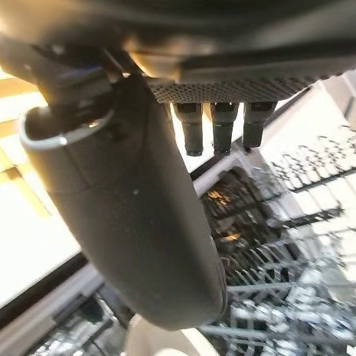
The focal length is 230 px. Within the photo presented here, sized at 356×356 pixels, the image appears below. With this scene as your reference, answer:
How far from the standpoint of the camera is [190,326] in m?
0.095

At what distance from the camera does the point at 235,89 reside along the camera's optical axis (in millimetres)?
66

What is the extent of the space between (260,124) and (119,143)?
0.113 metres

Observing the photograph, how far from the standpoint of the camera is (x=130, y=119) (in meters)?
0.052

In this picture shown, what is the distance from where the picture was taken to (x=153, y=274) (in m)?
0.072

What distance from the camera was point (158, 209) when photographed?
0.205 feet

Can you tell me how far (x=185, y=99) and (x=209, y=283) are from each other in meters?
0.066

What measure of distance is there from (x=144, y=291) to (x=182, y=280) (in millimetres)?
13

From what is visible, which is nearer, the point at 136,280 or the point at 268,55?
the point at 268,55

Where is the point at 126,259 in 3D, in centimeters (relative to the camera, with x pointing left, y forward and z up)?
(1.5, 6.7, -2.3)

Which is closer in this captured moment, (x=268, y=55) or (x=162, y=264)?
(x=268, y=55)

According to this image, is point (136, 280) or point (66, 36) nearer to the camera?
point (66, 36)

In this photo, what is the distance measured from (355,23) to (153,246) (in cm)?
6.9

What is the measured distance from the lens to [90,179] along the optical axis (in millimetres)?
54

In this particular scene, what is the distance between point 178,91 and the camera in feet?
0.225

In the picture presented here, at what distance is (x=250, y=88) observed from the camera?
0.213 ft

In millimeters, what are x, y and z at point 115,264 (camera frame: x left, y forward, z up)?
(18, 69, -25)

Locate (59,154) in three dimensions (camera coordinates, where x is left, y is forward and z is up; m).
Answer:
(0.025, 0.052, 0.005)

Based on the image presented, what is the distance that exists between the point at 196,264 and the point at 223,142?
100 millimetres

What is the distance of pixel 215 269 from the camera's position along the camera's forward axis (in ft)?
0.291
